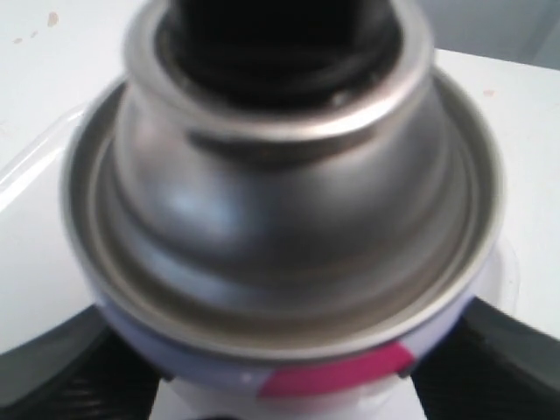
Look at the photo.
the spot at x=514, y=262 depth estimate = 19.8 centimetres
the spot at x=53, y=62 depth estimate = 31.2 centimetres
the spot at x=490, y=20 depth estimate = 39.2 centimetres
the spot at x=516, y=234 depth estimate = 21.1 centimetres
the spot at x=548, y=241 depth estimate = 20.8 centimetres
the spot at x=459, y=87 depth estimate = 27.3 centimetres
